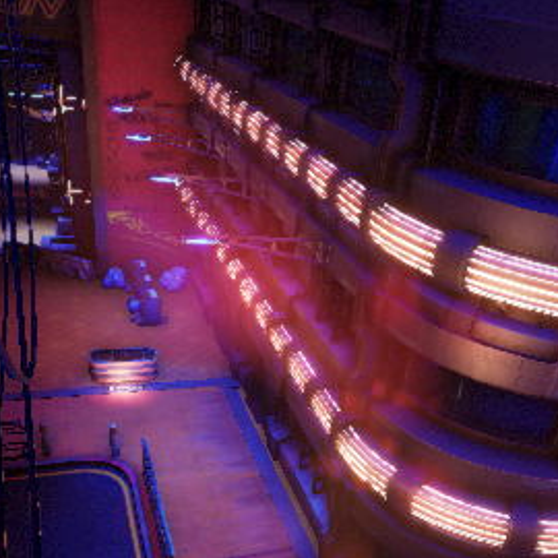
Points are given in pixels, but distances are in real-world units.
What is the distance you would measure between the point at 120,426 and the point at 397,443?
11342 millimetres

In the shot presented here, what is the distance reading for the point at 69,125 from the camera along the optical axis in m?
32.0

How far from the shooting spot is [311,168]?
49.5ft

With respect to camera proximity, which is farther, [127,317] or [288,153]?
[127,317]

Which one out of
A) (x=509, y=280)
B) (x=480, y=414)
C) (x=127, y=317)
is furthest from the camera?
(x=127, y=317)

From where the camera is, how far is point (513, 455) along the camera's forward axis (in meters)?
11.8

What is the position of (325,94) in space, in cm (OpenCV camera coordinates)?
(122, -411, 1683)

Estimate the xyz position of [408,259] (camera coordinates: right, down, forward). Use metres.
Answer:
(2.20, -0.27, 11.24)

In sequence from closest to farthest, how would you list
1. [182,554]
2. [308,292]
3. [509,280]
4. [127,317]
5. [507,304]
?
[509,280] < [507,304] < [182,554] < [308,292] < [127,317]

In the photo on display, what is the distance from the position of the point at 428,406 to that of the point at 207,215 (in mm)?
15757

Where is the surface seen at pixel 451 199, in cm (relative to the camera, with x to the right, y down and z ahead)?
(285, -122, 1103)

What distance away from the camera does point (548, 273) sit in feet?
31.6

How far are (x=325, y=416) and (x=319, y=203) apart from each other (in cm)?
541

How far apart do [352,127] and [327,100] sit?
2188 mm

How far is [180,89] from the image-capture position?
30651 millimetres

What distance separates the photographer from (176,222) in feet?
107

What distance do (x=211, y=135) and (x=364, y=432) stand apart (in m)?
15.8

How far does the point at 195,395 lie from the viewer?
23418mm

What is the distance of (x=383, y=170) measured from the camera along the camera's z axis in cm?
1222

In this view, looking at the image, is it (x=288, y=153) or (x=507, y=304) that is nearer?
(x=507, y=304)

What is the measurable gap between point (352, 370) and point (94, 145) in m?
20.0

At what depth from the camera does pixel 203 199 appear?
28.9 meters

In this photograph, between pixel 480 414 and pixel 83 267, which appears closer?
pixel 480 414
